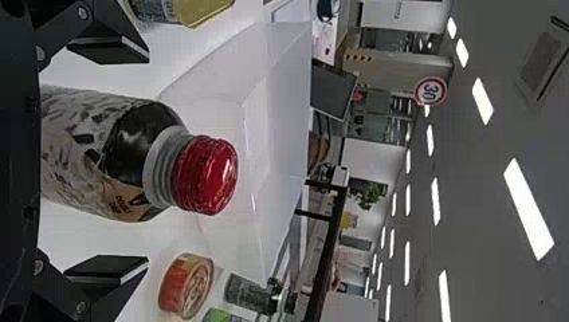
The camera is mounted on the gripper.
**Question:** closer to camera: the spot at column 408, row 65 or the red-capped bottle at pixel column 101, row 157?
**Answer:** The red-capped bottle at pixel column 101, row 157.

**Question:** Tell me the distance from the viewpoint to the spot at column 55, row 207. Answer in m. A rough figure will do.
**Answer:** 0.2 m.

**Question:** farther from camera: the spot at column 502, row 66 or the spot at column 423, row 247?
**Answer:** The spot at column 423, row 247.

